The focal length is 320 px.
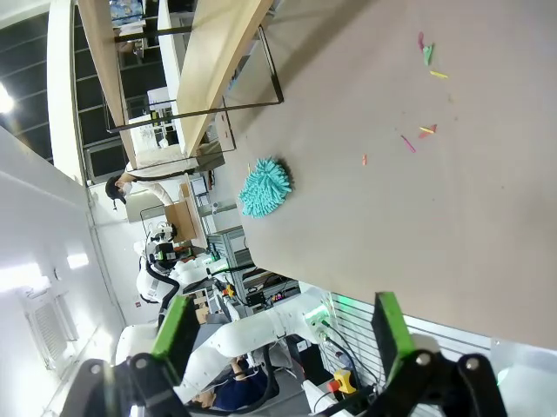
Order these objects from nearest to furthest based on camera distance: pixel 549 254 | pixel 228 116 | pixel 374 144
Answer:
pixel 549 254, pixel 374 144, pixel 228 116

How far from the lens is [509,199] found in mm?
258

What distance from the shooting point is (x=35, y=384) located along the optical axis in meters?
1.848

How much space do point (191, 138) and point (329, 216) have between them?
0.465 metres

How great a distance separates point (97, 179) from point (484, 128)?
503.0 centimetres

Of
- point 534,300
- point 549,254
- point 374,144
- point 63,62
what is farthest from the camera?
point 63,62

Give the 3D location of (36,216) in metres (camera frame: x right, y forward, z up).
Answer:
(-2.665, 2.743, -0.026)

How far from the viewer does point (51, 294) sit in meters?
2.691

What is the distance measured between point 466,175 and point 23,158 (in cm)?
384.8

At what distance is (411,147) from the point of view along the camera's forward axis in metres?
0.367

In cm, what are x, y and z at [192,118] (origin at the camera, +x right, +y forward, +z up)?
(-22.1, 76.0, 24.5)

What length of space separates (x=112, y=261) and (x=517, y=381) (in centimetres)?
503.5

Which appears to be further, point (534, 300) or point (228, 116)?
point (228, 116)

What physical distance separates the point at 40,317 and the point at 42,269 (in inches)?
21.46

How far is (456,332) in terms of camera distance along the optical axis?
0.522 metres

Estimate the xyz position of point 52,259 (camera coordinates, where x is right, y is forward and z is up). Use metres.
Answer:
(-2.564, 2.895, -0.510)

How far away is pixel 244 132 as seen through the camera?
90.1cm

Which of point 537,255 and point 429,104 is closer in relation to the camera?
point 537,255

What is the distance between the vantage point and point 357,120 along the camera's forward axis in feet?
1.468

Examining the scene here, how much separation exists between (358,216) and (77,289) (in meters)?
3.942

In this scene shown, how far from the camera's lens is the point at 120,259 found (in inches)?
174.29

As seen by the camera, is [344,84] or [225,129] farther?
[225,129]

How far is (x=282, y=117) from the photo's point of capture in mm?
662
